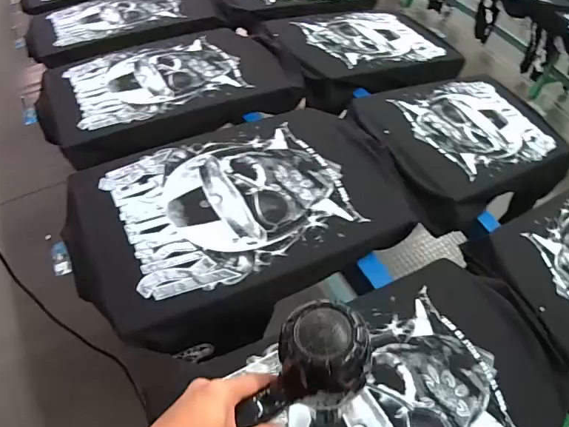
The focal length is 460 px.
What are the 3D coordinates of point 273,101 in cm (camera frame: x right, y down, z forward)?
(-2.6, -30.2, 120.7)

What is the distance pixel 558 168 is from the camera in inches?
47.87

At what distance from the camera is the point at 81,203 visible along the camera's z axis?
84.7 cm

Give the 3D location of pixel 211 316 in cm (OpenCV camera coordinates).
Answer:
(-12.0, 17.2, 74.3)

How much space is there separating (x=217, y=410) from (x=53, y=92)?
1.060 m

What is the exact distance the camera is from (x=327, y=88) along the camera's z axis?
132.4 cm

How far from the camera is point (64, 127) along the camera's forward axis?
98.8 cm

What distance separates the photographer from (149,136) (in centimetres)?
105.0

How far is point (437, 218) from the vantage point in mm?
984

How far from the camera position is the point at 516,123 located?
1228 mm

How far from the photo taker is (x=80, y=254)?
0.768 metres

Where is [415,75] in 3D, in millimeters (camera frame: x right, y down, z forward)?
(428, -447, 1393)

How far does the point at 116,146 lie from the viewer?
1.013 meters
